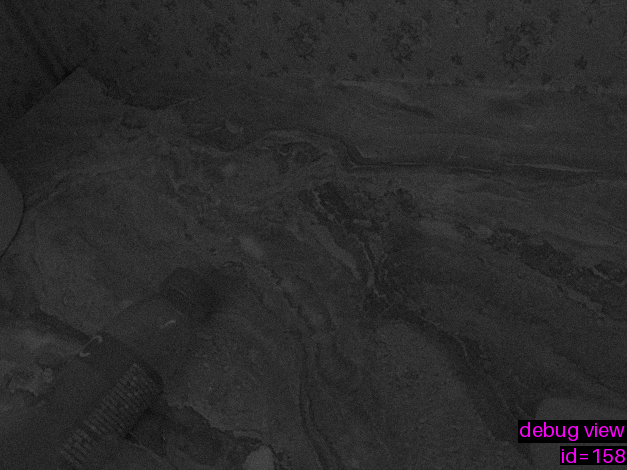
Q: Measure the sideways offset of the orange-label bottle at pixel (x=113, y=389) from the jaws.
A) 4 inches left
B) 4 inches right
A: A) 4 inches left
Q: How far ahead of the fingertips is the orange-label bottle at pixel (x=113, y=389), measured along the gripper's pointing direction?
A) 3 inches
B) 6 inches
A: B) 6 inches
